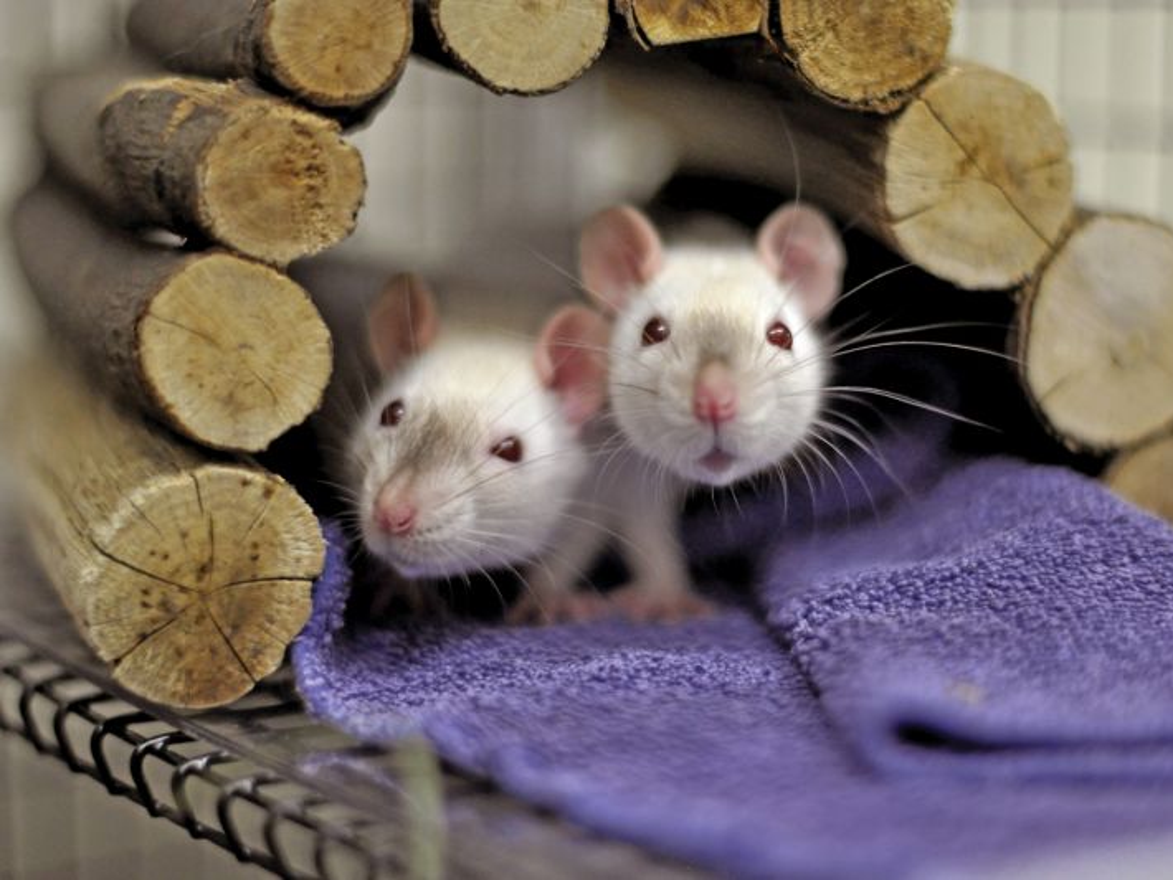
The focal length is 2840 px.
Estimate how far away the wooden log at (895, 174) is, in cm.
47.3
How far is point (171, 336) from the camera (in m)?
0.434
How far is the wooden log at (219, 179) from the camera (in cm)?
43.3
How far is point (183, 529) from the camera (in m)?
0.436
